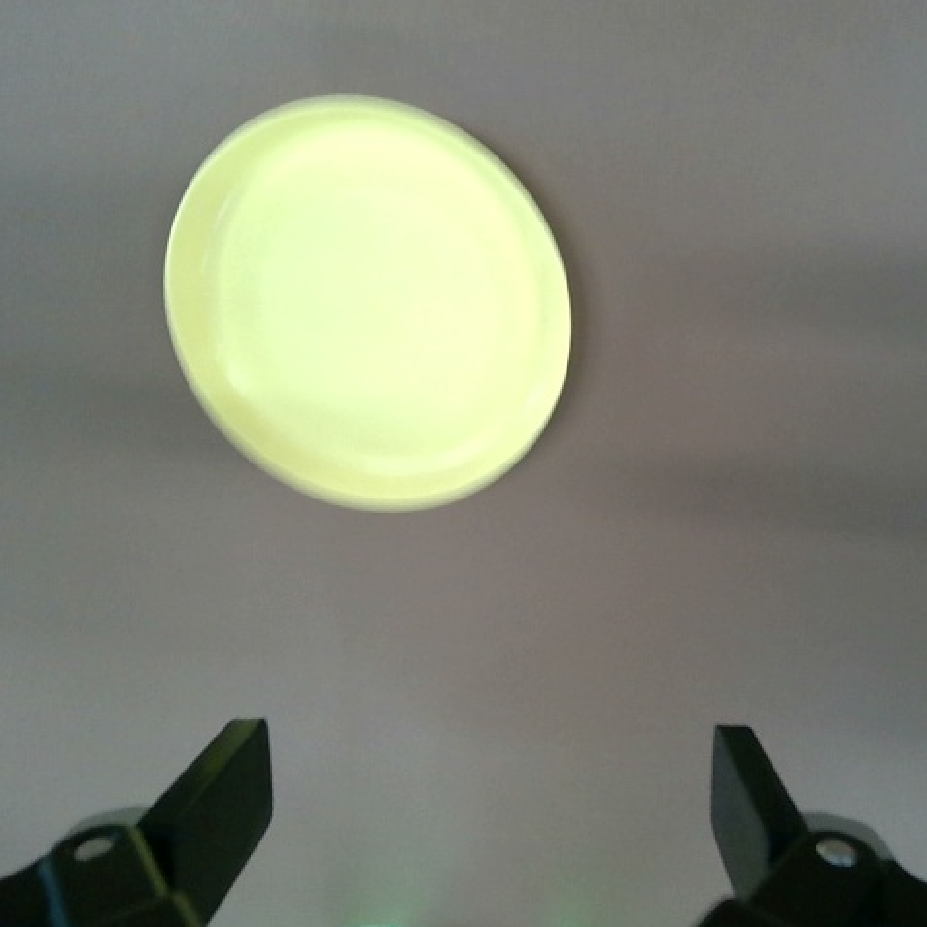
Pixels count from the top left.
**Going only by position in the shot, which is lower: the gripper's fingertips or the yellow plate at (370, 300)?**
The gripper's fingertips.

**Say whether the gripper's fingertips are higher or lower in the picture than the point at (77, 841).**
Higher.

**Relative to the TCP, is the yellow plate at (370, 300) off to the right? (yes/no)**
No.

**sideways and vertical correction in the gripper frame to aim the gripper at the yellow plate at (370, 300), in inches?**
2.7 inches left / 4.6 inches up.

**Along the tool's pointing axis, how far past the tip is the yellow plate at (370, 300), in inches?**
Roughly 7.8 inches.

